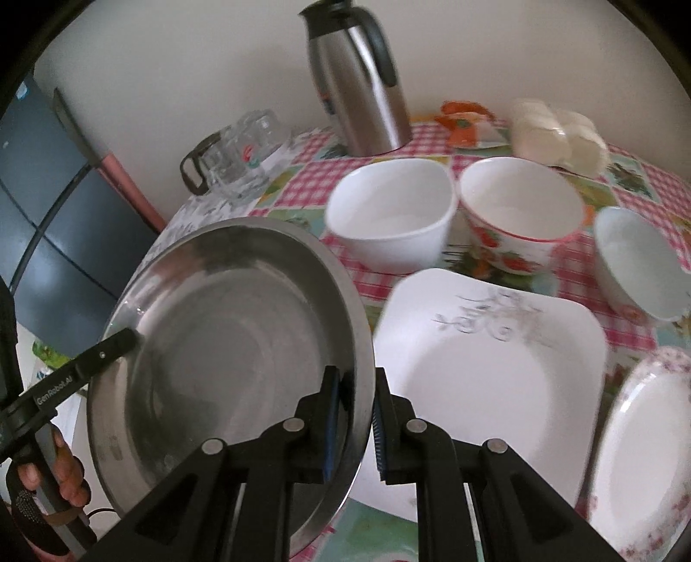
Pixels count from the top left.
**From the viewpoint of this shot, is the surface at (318, 193) under 0.2 m away? Yes or no?**
No

**For this image, determine the depth of the surface at (404, 328). Reply in plain English.**
Roughly 0.186 m from the viewpoint.

**What distance separates the surface at (219, 287) from the camera? Reply in plain English.**
Approximately 0.184 m.

**Tell me how far into the scene the surface at (471, 97) sits, measured from the camera. Reply in plain English.**
The surface at (471, 97) sits about 0.355 m away.

**Which is closer: the surface at (150, 244), the surface at (527, 152)? Reply in plain English.**
The surface at (527, 152), it seems.

**Tell me how far it is between the surface at (150, 244) and the surface at (349, 90). Reply in plain English.**
Around 1.390 m, point to point.

**How much distance separates the camera from the surface at (349, 90)? Reply in plain English.**
About 0.284 m.

**Distance from the surface at (404, 328) to the surface at (219, 287)? Reply in plain English.**
About 0.141 m.

